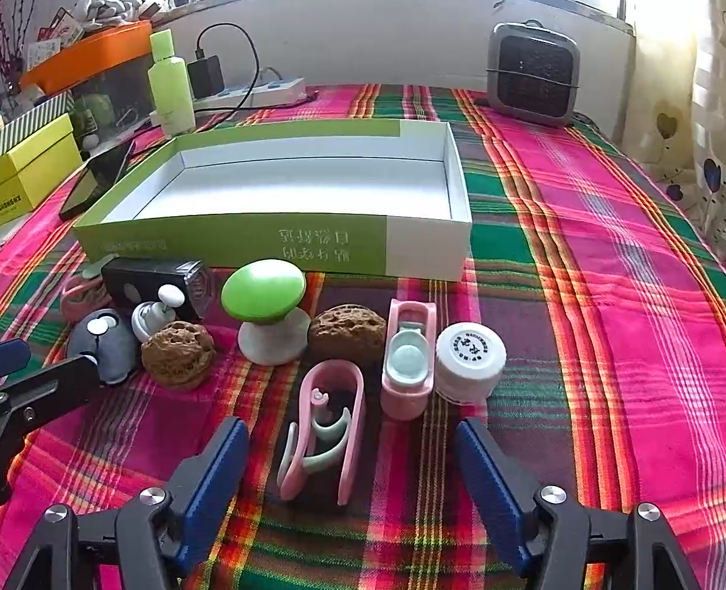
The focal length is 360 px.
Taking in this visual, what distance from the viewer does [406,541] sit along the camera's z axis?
9.2cm

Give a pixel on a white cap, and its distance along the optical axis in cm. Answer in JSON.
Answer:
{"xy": [469, 363], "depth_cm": 12.0}

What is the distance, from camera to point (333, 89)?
1.661 ft

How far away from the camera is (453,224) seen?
15.2 centimetres

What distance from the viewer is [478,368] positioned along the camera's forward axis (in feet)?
0.39

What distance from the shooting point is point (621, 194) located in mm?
260

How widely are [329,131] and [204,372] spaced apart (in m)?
0.22

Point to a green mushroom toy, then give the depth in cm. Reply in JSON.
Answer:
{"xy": [267, 308], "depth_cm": 12.7}

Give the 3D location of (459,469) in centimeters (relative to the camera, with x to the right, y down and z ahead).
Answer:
(3.4, 5.9, 11.0)

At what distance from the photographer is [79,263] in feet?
0.70

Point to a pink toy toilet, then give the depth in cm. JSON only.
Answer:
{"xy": [410, 360], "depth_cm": 11.8}

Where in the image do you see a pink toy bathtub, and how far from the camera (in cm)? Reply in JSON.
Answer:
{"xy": [325, 430], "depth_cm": 11.0}

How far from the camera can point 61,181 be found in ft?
1.24

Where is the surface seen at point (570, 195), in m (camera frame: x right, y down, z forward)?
(0.166, -0.083, 0.247)

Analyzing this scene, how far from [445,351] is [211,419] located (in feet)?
0.30

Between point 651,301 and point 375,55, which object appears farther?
point 375,55

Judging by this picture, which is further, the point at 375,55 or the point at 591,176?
the point at 375,55

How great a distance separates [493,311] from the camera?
0.531 ft

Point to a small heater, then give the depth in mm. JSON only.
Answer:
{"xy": [532, 74], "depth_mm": 349}

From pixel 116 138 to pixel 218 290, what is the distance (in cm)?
57.0

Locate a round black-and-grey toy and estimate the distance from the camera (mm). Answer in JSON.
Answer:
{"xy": [103, 343], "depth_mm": 131}

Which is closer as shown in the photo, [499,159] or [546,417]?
[546,417]

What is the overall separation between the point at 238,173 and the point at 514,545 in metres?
0.30
